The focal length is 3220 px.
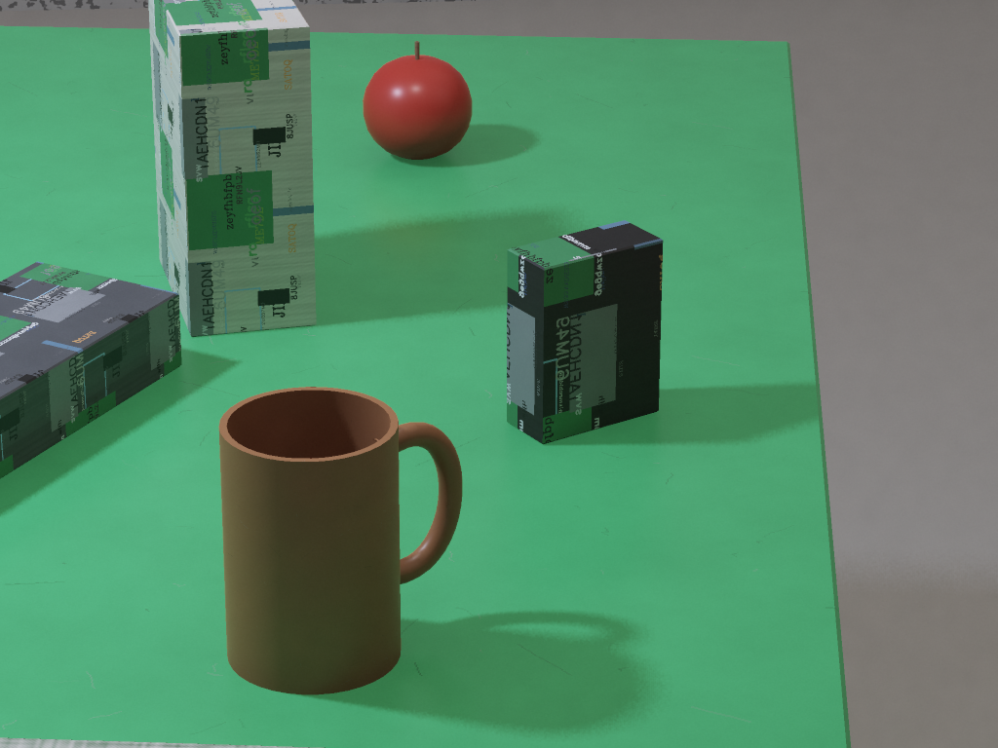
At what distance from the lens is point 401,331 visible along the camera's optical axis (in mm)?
1588

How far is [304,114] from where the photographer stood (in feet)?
5.08

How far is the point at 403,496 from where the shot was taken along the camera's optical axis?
1.42 meters

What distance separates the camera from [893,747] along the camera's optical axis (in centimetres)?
251.4

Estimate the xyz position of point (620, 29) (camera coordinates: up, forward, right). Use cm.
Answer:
(44.7, 417.9, 15.7)

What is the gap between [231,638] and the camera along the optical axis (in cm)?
127.1

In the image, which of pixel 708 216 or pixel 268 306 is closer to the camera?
pixel 268 306

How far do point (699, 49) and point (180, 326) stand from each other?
0.52m

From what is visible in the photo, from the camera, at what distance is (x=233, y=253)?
5.144 feet

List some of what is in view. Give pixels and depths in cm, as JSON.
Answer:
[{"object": "box", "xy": [234, 162], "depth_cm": 154.9}]

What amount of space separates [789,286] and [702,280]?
4.5 cm

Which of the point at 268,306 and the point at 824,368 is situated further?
the point at 824,368

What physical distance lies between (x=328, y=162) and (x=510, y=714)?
2.054 feet

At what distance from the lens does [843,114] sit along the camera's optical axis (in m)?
3.88

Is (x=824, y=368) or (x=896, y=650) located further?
(x=824, y=368)

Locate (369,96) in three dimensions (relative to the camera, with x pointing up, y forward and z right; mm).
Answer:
(154, 1794, -72)

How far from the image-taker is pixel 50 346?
4.835 feet

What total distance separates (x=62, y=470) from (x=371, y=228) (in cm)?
32.6
